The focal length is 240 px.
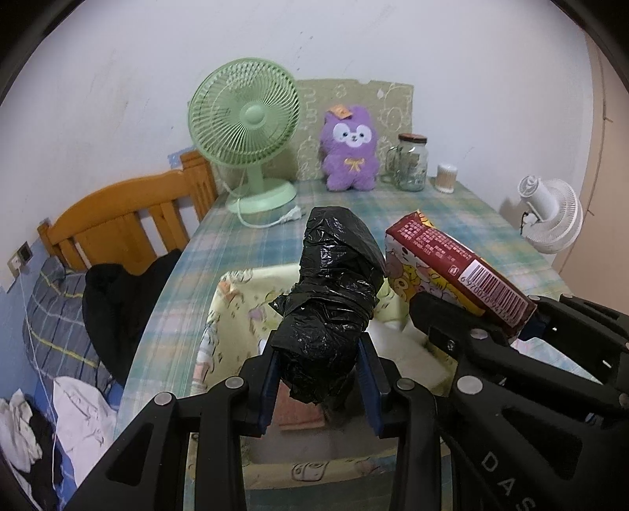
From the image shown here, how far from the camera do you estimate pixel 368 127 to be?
0.50 metres

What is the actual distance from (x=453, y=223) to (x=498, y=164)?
0.49 metres

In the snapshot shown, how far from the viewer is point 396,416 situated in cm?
6.6

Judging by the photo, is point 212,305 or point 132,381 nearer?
point 212,305

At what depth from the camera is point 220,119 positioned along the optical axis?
324mm

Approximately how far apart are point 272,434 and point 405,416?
0.15 metres

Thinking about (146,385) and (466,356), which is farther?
(146,385)

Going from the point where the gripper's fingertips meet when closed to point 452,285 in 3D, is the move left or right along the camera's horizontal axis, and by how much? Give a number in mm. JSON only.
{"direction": "right", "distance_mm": 53}

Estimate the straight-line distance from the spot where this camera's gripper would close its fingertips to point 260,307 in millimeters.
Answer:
98

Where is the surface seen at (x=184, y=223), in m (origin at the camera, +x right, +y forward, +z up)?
(-0.418, 0.669, 0.162)

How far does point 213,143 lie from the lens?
347 mm

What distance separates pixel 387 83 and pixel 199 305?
0.66m

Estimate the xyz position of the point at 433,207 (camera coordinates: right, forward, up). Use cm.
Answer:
(26.2, 48.5, 15.3)

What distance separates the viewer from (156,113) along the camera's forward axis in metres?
0.44

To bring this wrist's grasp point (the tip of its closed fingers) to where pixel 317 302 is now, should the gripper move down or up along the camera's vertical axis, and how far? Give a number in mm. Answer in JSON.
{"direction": "up", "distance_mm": 22}

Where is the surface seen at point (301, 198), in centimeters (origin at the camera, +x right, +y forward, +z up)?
(-3.7, 54.1, 17.8)

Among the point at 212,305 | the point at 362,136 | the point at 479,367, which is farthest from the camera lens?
the point at 362,136

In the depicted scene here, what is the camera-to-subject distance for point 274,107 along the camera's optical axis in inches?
13.93

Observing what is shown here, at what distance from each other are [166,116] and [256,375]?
70.7 centimetres

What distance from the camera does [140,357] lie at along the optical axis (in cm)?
23.5

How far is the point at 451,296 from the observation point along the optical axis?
0.293ft

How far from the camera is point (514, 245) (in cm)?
36.6

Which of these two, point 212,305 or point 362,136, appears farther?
point 362,136

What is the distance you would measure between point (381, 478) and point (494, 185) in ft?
3.08

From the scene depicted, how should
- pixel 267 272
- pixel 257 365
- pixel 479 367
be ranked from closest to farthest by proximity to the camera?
1. pixel 479 367
2. pixel 257 365
3. pixel 267 272

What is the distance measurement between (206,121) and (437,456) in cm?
46.6

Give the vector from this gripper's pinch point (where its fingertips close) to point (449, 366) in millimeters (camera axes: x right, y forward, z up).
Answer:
(110, 39, -41)
